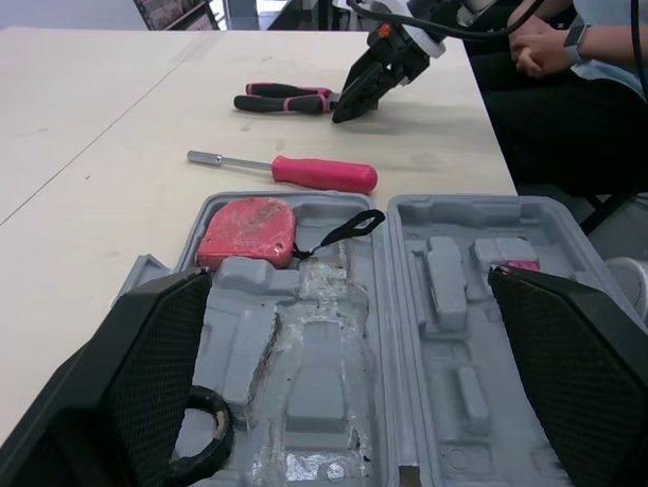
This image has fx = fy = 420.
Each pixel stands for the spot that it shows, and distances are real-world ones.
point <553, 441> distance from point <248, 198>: 24.3 centimeters
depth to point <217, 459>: 16.8 centimeters
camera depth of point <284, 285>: 24.0 centimeters
